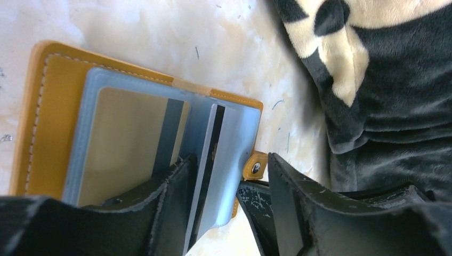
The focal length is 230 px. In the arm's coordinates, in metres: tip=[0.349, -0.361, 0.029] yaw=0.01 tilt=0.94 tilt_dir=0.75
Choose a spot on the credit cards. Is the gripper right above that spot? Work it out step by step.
Credit cards: pixel (236, 144)
Where the gripper would land: (223, 155)
Gap right in the picture: about 0.017 m
Gap up in the picture: about 0.003 m
Picture right, in the arm's axes = (cos(yaw), sin(yaw)) = (cos(0.01), sin(0.01)) = (1.000, 0.010)
Picture up, in the arm's axes = (-sin(yaw), cos(yaw)) = (-0.010, 1.000)
Move = gap right * picture right + gap up * picture up = 0.017 * (1.000, 0.010) + 0.003 * (-0.010, 1.000) = (0.017, 0.003) m
Target = tip + move = (0.349, -0.361) + (0.017, 0.003) = (0.366, -0.358) m
Length of the move = sqrt(0.017^2 + 0.003^2) = 0.017 m
Lined up (within 0.02 m)? 0.017 < 0.02, so yes
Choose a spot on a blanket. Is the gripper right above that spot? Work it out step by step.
Blanket: pixel (384, 96)
Where the gripper would land: (223, 155)
Gap right in the picture: about 0.130 m
Gap up in the picture: about 0.033 m
Picture right, in the arm's axes = (cos(yaw), sin(yaw)) = (cos(0.01), sin(0.01)) = (1.000, 0.010)
Picture up, in the arm's axes = (-sin(yaw), cos(yaw)) = (-0.010, 1.000)
Move = gap right * picture right + gap up * picture up = 0.130 * (1.000, 0.010) + 0.033 * (-0.010, 1.000) = (0.130, 0.034) m
Target = tip + move = (0.349, -0.361) + (0.130, 0.034) = (0.479, -0.327) m
Length of the move = sqrt(0.130^2 + 0.034^2) = 0.134 m
Lined up (within 0.02 m)? 0.134 >= 0.02, so no
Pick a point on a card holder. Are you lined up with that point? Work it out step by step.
Card holder: pixel (54, 106)
Where the gripper would land: (223, 155)
Gap right in the picture: about -0.086 m
Gap up in the picture: about 0.046 m
Picture right, in the arm's axes = (cos(yaw), sin(yaw)) = (cos(0.01), sin(0.01)) = (1.000, 0.010)
Picture up, in the arm's axes = (-sin(yaw), cos(yaw)) = (-0.010, 1.000)
Move = gap right * picture right + gap up * picture up = -0.086 * (1.000, 0.010) + 0.046 * (-0.010, 1.000) = (-0.086, 0.045) m
Target = tip + move = (0.349, -0.361) + (-0.086, 0.045) = (0.263, -0.316) m
Length of the move = sqrt((-0.086)^2 + 0.045^2) = 0.097 m
Lined up (within 0.02 m)? 0.097 >= 0.02, so no
